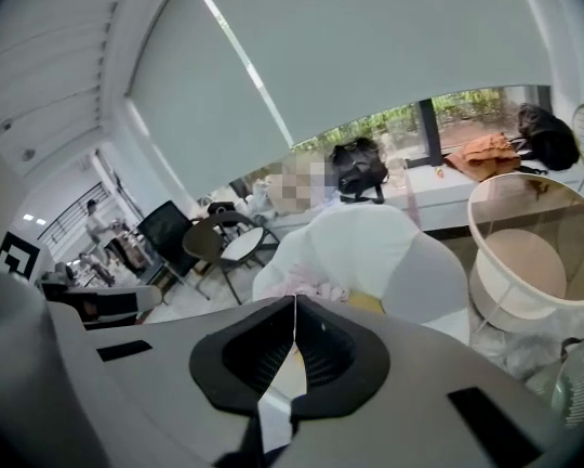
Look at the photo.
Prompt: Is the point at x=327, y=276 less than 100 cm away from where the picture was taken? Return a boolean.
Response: true

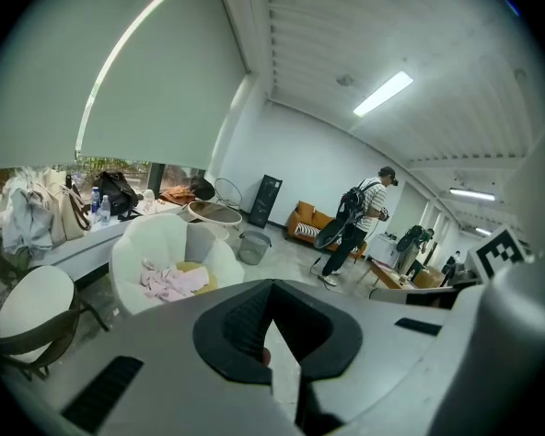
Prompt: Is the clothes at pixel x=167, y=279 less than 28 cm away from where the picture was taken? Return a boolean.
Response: false

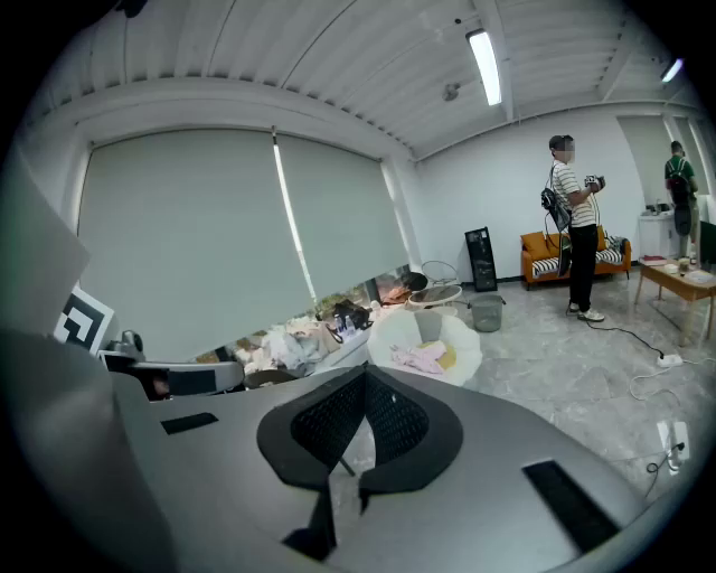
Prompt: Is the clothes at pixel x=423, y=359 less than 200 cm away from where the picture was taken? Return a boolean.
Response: true

